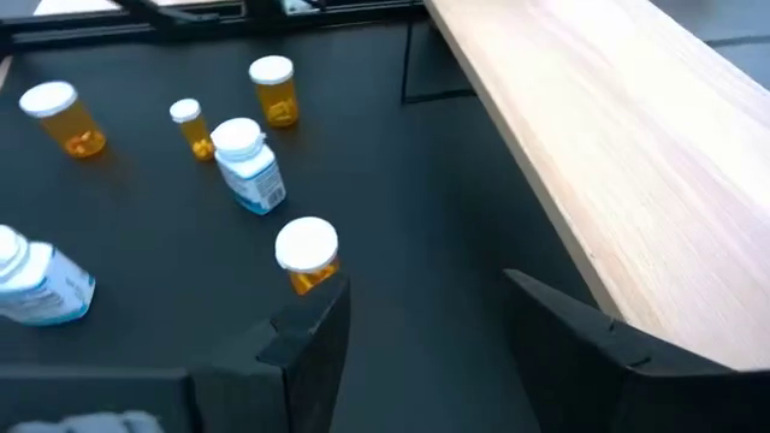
### the white cap at (306, 239), width
around 44 millimeters

### What's the camera's distance to the tiny translucent orange pill bottle at (52, 104)?
around 377 millimeters

### how far is the white-capped medicine bottle at (46, 286) from the tiny translucent orange pill bottle at (52, 104) in real life
around 205 millimeters

### Teleop here, how wide is the tiny translucent orange pill bottle at (52, 104) so I can set the jaws?
around 45 millimeters

